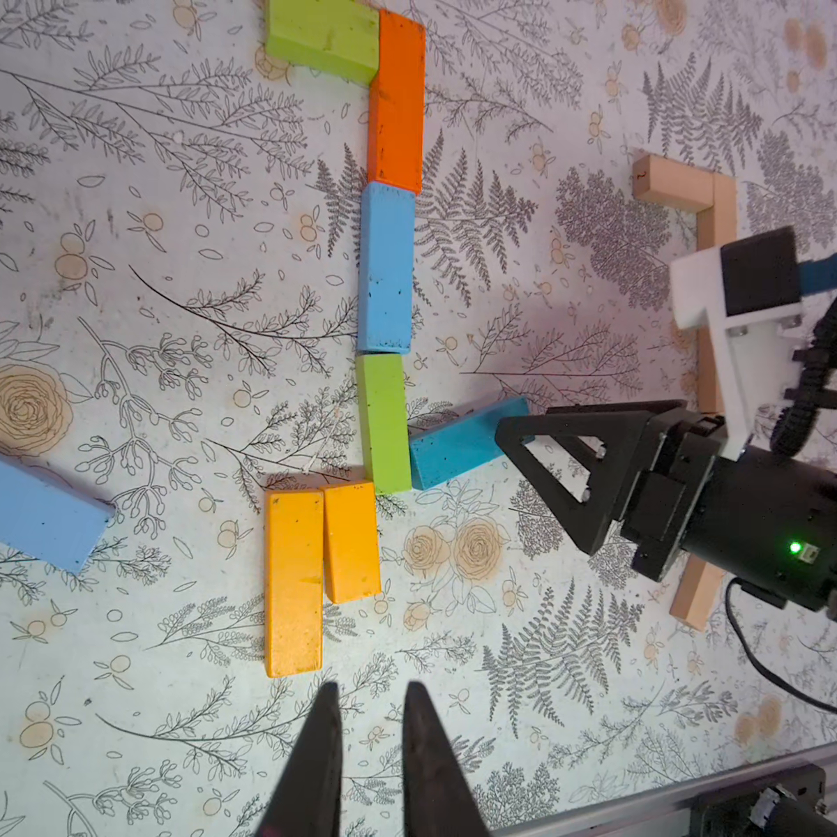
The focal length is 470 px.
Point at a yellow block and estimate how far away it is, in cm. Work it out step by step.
Location: (293, 510)
Edges: (266, 584), (321, 584)
Apparent size = 321 - 266 = 55 px
Real size ≈ 2.8 cm
Depth = focal length * real size / apparent size = 470 * 2.8 / 55 = 23.9 cm
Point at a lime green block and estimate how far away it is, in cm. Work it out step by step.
Location: (321, 33)
Edges: (266, 40), (379, 43)
Apparent size = sqrt((379 - 266)^2 + (43 - 40)^2) = 113 px
Real size ≈ 6.1 cm
Depth = focal length * real size / apparent size = 470 * 6.1 / 113 = 25.4 cm
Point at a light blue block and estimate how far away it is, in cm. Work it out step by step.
Location: (452, 448)
Edges: (459, 418), (479, 465)
Apparent size = sqrt((479 - 459)^2 + (465 - 418)^2) = 51 px
Real size ≈ 3.1 cm
Depth = focal length * real size / apparent size = 470 * 3.1 / 51 = 28.6 cm
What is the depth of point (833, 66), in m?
0.462
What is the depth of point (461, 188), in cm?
29.5
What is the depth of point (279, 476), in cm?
25.3
